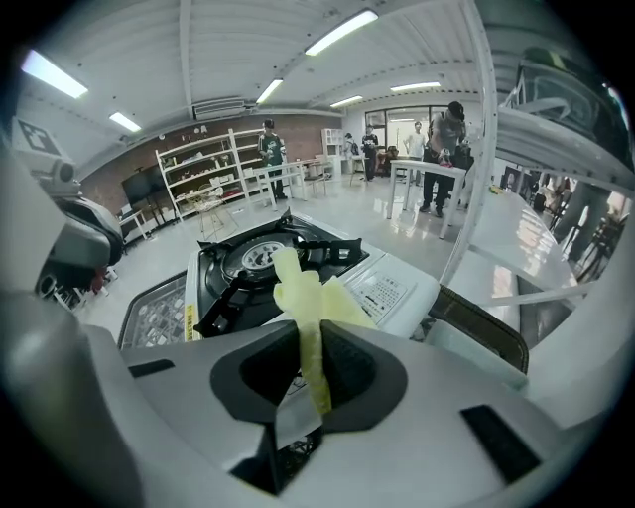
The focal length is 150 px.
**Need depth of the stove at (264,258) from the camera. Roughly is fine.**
approx. 0.2 m

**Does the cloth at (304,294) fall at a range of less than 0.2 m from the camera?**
yes

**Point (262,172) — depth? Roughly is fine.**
approx. 2.4 m

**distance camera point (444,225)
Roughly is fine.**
approx. 1.3 m

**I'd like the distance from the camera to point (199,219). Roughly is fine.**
approx. 3.0 m

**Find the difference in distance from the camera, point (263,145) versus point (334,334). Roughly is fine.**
approx. 2.3 m

